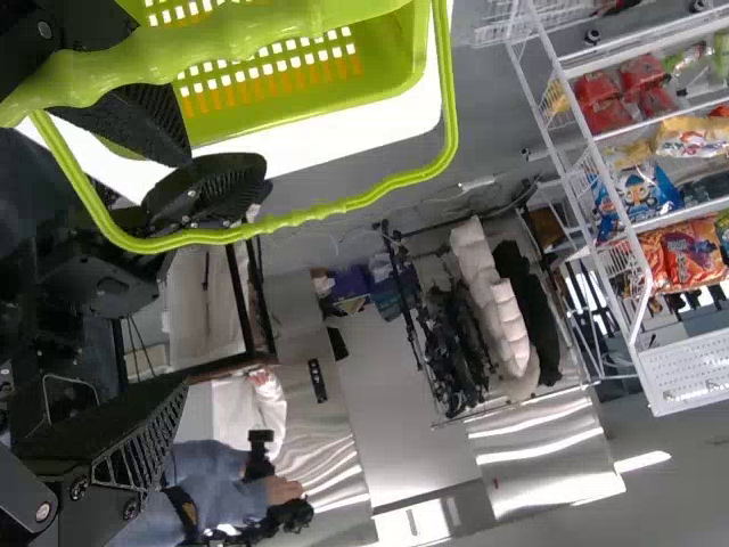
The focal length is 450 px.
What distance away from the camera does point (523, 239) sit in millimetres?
3875

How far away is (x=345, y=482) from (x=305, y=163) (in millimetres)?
3395

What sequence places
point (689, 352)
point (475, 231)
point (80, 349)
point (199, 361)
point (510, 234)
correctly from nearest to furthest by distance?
1. point (80, 349)
2. point (689, 352)
3. point (199, 361)
4. point (475, 231)
5. point (510, 234)

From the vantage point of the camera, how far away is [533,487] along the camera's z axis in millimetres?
3451

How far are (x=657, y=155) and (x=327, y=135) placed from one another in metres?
1.16

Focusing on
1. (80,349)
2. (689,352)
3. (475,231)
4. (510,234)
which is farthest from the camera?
(510,234)

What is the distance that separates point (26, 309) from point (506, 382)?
10.876 feet

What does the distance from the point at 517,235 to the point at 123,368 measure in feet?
11.19

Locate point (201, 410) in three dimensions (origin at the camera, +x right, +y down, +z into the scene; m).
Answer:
(-0.644, 0.562, 1.767)

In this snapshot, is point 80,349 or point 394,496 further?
point 394,496

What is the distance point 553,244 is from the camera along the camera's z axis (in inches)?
141.41

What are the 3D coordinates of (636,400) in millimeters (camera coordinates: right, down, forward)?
(4551, 2196, 7403)

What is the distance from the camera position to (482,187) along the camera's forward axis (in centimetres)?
324.7

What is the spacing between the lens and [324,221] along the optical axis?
10.234ft

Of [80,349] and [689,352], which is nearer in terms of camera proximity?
[80,349]

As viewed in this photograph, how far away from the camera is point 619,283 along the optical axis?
55.08 inches

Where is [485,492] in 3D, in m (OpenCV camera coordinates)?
(0.970, 1.777, 3.527)

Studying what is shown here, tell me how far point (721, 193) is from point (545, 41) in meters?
0.89

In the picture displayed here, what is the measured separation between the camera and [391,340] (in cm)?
505.8

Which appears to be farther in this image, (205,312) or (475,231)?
(475,231)

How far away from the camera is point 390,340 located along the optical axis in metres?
5.06

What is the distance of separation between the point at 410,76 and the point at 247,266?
2064 millimetres

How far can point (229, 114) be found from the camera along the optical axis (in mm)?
382
